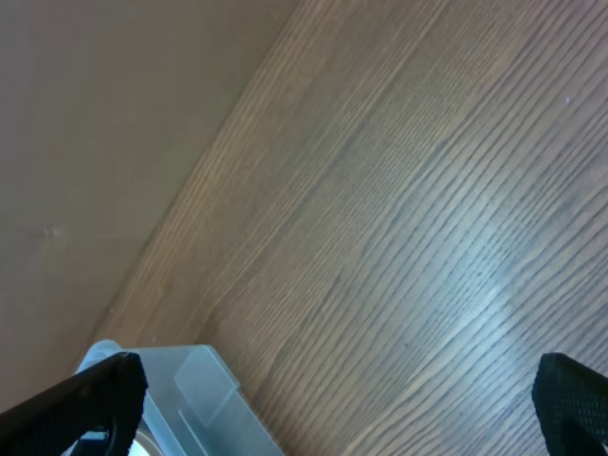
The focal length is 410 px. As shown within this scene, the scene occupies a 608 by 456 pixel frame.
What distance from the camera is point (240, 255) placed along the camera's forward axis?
1.633 feet

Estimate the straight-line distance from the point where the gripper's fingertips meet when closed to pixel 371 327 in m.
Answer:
0.317

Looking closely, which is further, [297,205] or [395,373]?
[297,205]

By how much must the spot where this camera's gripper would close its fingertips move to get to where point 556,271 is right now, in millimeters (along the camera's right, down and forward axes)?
(198, 1, 223)

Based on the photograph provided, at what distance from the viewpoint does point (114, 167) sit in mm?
482

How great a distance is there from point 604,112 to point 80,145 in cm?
49.0

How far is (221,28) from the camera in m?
0.453

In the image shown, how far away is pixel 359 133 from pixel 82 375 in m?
0.381

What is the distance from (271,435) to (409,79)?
40.3cm

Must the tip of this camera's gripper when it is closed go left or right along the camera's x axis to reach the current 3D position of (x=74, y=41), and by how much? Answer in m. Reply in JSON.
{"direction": "left", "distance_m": 0.210}

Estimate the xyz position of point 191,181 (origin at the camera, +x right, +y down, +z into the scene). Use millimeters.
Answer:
(-146, -61, 553)

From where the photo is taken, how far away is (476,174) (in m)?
0.358

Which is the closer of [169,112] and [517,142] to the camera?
[517,142]

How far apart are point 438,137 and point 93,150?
360mm

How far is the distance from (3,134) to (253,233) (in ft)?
0.834

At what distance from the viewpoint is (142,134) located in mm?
477

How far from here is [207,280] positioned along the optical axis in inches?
20.56

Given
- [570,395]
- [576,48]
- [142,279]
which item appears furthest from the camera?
[142,279]

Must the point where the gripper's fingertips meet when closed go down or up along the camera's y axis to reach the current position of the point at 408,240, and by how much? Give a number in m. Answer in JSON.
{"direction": "up", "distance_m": 0.023}

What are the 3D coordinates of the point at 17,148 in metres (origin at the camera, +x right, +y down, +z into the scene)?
(-0.271, -0.075, 0.407)

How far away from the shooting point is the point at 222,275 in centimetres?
51.0

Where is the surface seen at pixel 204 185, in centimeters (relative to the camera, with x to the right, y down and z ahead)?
(-12.7, -5.5, 53.9)

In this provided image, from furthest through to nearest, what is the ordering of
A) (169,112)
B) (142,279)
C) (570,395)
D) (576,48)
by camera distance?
(142,279) > (169,112) > (576,48) > (570,395)

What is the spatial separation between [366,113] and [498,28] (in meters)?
0.143

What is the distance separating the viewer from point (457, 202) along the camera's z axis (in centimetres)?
36.6

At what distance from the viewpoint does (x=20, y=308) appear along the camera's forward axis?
0.528 m

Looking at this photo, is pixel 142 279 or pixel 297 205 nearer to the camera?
pixel 297 205
